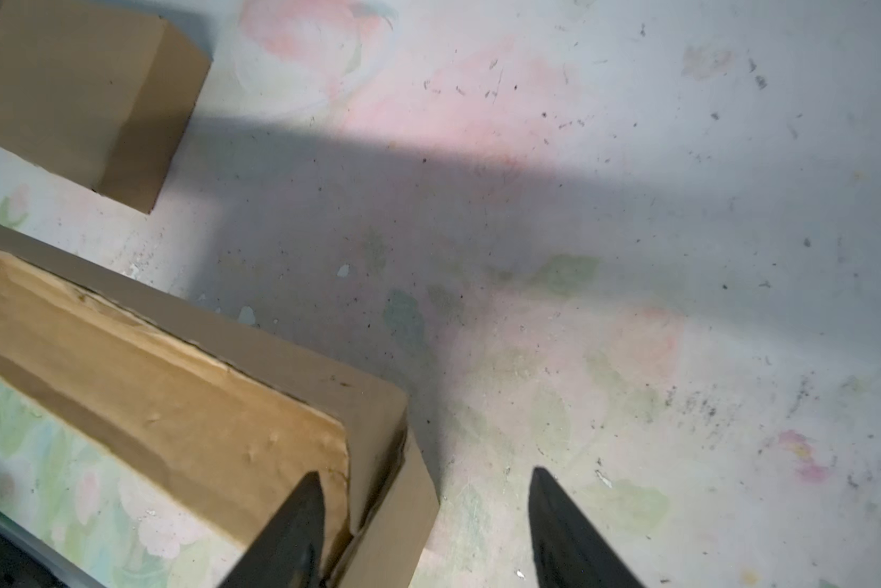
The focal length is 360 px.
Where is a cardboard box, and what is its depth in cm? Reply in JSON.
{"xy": [83, 80], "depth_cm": 34.7}
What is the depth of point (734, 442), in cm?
21.2
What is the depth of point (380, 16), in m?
0.326
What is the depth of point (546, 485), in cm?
8.6
